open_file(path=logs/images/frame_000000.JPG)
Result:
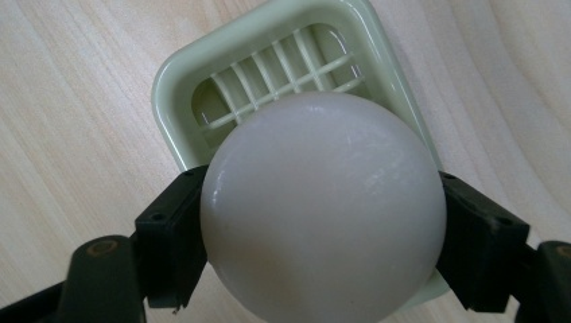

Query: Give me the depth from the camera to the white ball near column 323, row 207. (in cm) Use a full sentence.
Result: Measured from the camera, the white ball near column 323, row 207 is 7.2 cm away.
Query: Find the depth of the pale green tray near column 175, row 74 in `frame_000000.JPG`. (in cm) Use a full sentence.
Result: The photo places the pale green tray near column 175, row 74 in `frame_000000.JPG` at a depth of 10.2 cm.
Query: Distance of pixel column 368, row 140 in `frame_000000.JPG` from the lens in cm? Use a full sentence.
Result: The camera sees pixel column 368, row 140 in `frame_000000.JPG` at a depth of 7.1 cm.
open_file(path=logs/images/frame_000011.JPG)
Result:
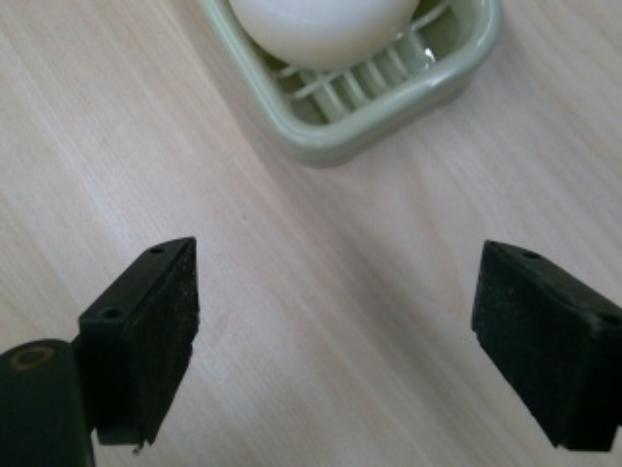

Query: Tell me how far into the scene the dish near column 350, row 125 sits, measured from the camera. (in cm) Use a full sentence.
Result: As far as I can tell, the dish near column 350, row 125 is 13.9 cm from the camera.
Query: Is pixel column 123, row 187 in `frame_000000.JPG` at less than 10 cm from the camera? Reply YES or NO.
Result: NO.
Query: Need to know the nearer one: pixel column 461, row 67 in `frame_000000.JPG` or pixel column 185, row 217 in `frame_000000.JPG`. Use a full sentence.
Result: When pixel column 461, row 67 in `frame_000000.JPG` and pixel column 185, row 217 in `frame_000000.JPG` are compared by distance to the camera, the closer is pixel column 185, row 217 in `frame_000000.JPG`.
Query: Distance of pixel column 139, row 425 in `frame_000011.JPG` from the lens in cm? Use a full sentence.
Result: The distance between the lens and pixel column 139, row 425 in `frame_000011.JPG` is 6.8 cm.
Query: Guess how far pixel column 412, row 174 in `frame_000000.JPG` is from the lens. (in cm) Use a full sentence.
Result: Pixel column 412, row 174 in `frame_000000.JPG` appears at a camera distance of 7.1 cm.
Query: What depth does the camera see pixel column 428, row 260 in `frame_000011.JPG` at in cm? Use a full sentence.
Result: The distance from the camera to pixel column 428, row 260 in `frame_000011.JPG` comes out to 17.0 cm.
